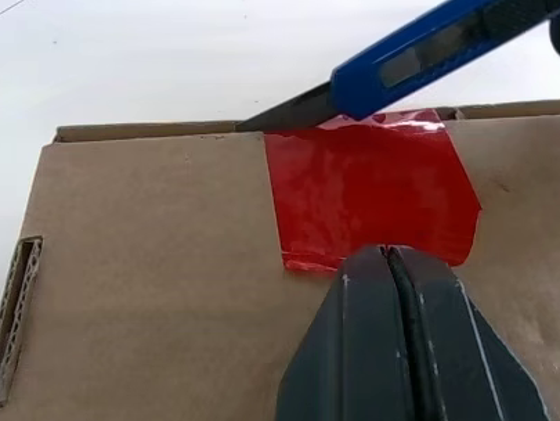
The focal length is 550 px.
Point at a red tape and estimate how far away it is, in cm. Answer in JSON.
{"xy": [378, 180], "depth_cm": 12.7}
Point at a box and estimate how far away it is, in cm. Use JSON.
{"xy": [152, 319], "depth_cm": 9.8}
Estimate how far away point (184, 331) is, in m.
0.10
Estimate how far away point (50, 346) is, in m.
0.09
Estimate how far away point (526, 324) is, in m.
0.10
